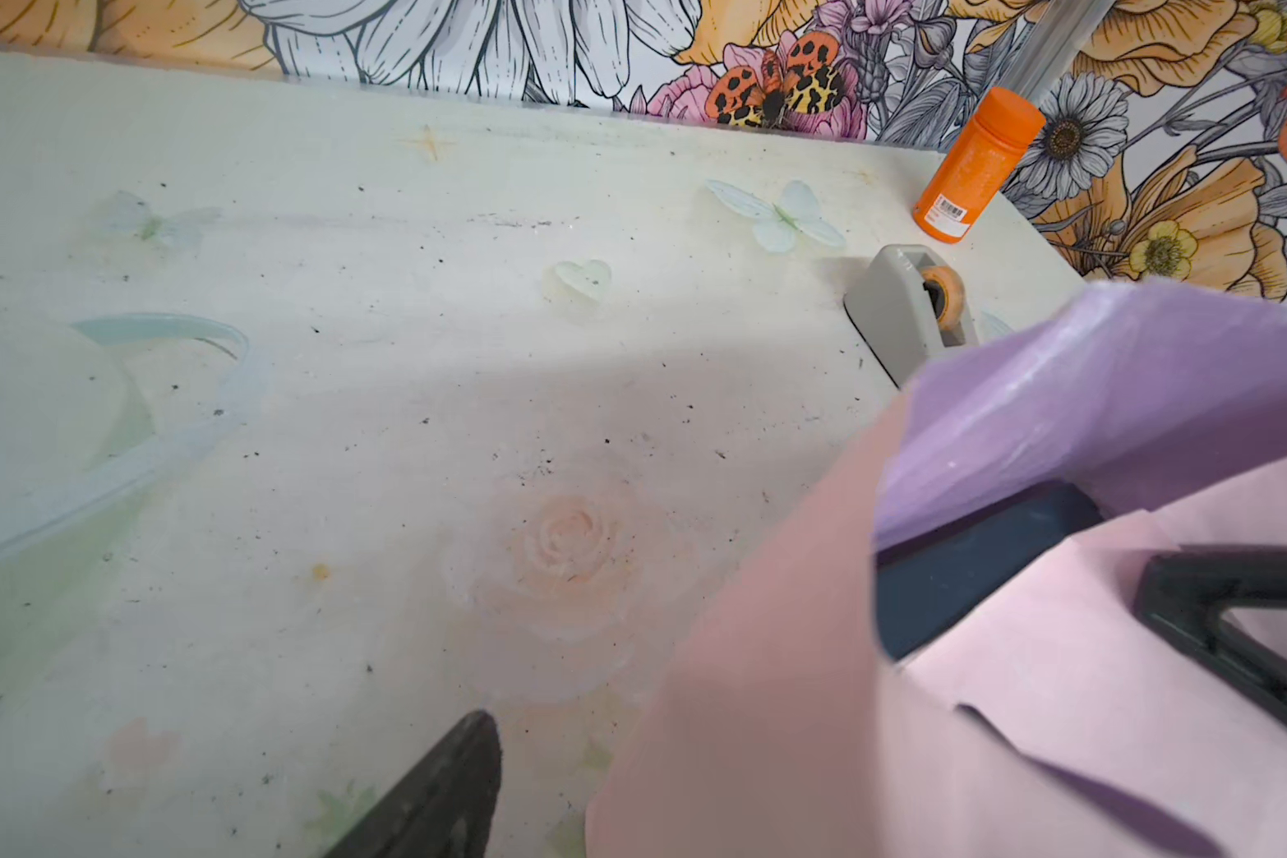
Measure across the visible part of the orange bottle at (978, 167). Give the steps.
Actual size ≈ 5.1 cm
Edges: (951, 149), (1003, 184)
Size in the image = √((1003 − 951)² + (184 − 149)²) = 63 px
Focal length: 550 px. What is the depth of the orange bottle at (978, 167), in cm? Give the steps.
Distance = focal length × actual size ÷ size in the image = 550 × 5.1 ÷ 63 = 44.5 cm
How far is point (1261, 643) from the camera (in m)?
0.125
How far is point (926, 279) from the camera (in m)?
0.358
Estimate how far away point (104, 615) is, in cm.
17.4
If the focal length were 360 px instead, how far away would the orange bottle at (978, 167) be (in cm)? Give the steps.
Distance = focal length × actual size ÷ size in the image = 360 × 5.1 ÷ 63 = 29.1 cm
